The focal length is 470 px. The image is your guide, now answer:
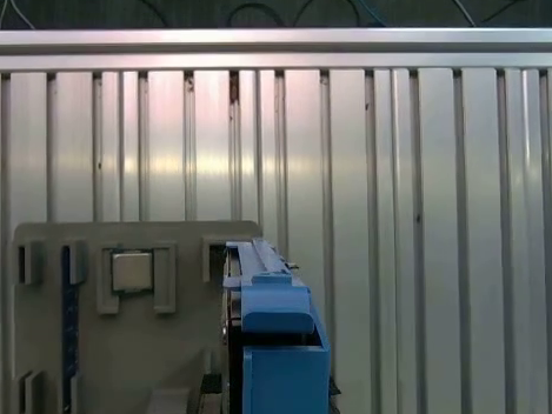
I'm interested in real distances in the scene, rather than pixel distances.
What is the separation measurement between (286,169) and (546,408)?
1.029 feet

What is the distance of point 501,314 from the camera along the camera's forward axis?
42.9 centimetres

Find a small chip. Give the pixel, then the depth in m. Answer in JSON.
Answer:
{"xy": [134, 272], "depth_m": 0.377}

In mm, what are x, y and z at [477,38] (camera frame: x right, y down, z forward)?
(179, -151, 436)

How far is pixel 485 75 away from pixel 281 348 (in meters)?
0.41

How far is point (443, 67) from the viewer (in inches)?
17.10

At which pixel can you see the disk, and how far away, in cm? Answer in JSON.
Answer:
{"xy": [276, 364], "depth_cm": 11.0}

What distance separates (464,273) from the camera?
0.43 meters

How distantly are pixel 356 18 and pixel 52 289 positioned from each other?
3.854 feet

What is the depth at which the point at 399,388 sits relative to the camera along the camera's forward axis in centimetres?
41.5

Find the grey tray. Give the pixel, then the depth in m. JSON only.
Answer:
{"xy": [137, 374], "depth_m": 0.381}

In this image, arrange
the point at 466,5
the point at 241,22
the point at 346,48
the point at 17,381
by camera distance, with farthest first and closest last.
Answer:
the point at 466,5
the point at 241,22
the point at 346,48
the point at 17,381

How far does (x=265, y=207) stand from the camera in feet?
1.34

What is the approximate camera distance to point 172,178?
1.317 ft

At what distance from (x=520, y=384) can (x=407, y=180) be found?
0.21 metres

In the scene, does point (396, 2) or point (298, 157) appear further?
point (396, 2)

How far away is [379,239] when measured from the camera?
1.378ft

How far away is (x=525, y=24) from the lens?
4.497 feet

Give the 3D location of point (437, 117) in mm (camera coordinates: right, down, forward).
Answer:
(143, -80, 431)

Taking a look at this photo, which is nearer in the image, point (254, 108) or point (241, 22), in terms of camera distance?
point (254, 108)
